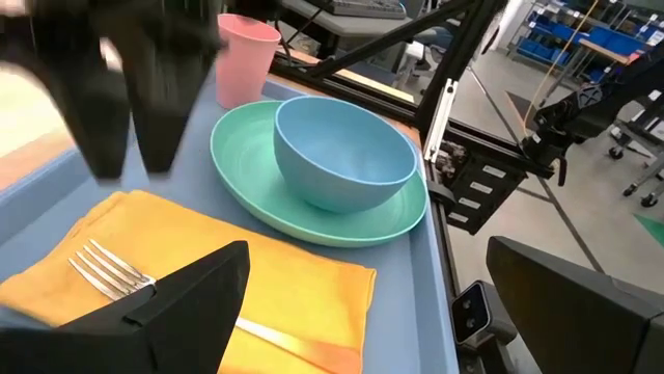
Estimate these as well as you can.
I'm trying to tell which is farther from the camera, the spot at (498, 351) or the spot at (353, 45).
spot at (353, 45)

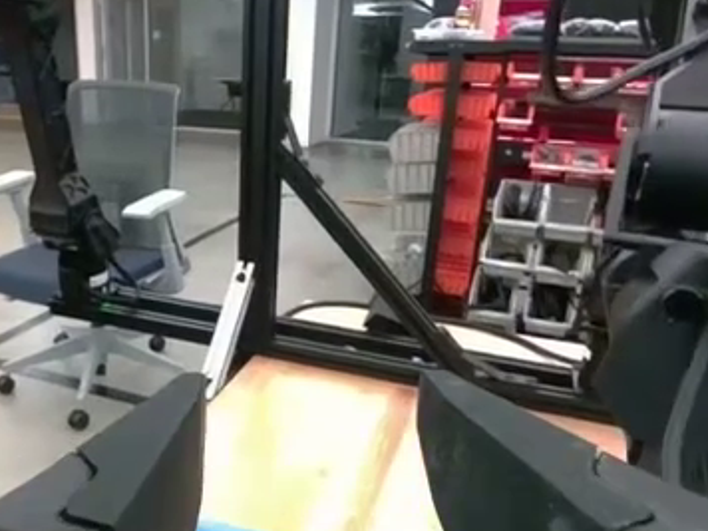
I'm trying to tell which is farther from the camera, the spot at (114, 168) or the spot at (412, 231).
spot at (412, 231)

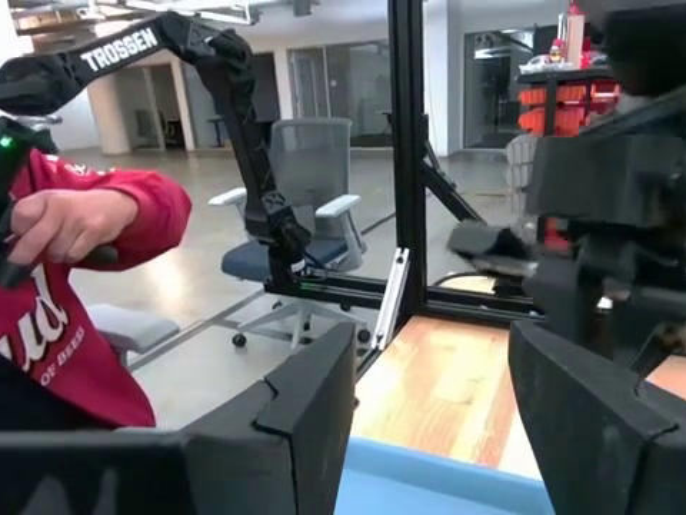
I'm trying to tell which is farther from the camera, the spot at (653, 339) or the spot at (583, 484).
spot at (653, 339)

